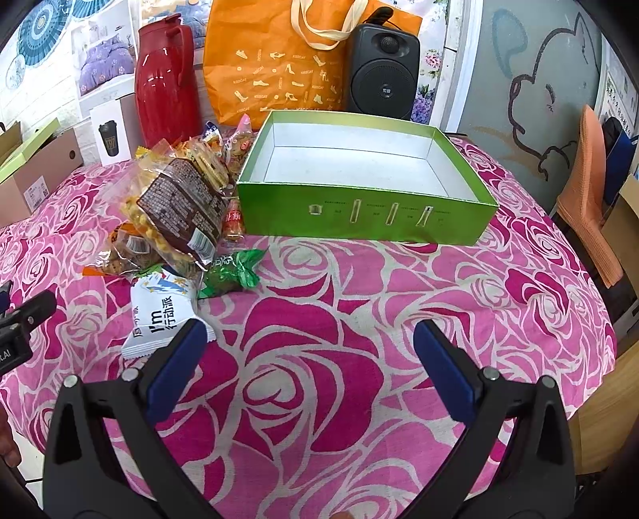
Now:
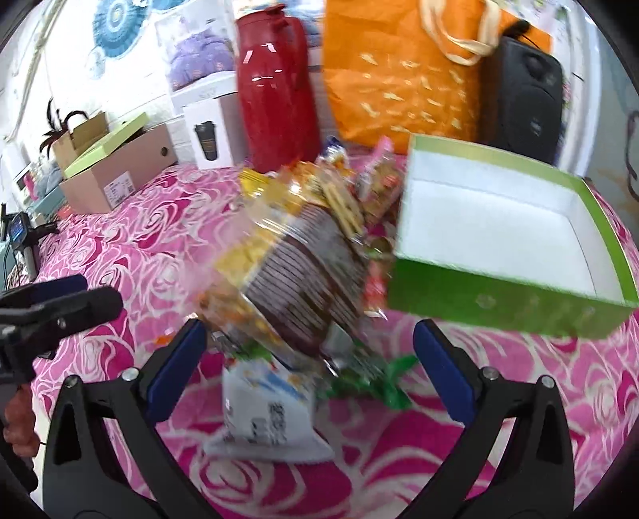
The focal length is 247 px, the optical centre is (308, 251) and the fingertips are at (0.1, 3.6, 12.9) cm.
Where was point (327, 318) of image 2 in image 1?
[190, 224]
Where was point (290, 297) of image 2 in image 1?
[163, 206]
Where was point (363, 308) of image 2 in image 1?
[225, 231]
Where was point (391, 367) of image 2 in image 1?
[239, 254]
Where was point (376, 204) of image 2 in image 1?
[237, 165]
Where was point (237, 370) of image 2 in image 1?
[139, 283]
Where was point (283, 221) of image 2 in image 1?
[159, 168]
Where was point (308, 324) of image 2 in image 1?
[176, 224]
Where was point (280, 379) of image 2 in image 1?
[168, 282]
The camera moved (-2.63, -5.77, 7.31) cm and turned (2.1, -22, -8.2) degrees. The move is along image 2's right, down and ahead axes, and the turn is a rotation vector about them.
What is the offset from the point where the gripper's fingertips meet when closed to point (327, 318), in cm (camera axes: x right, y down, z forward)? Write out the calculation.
In image 1: (190, 224)
Lens distortion: too large to triangulate
Estimated depth ≈ 12.6 cm
Right of the camera = (x - centre x) × depth / focal length = (327 - 308) × 12.6 / 247 = 1.0 cm
Down from the camera = (y - centre y) × depth / focal length = (318 - 251) × 12.6 / 247 = 3.4 cm
From the fingertips = (right, down, depth) - fingertips = (1.0, 3.4, 12.6) - (0.1, 3.6, 12.9) = (0.9, -0.2, -0.3) cm
Between the fingers? yes
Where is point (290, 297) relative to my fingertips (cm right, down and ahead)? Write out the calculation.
In image 1: (163, 206)
Lens distortion: too large to triangulate
Estimated depth ≈ 11.1 cm
Right of the camera = (x - centre x) × depth / focal length = (290 - 308) × 11.1 / 247 = -0.8 cm
Down from the camera = (y - centre y) × depth / focal length = (297 - 251) × 11.1 / 247 = 2.1 cm
From the fingertips = (right, down, depth) - fingertips = (-0.8, 2.1, 11.1) - (0.1, 3.6, 12.9) = (-0.9, -1.5, -1.8) cm
Between the fingers? no
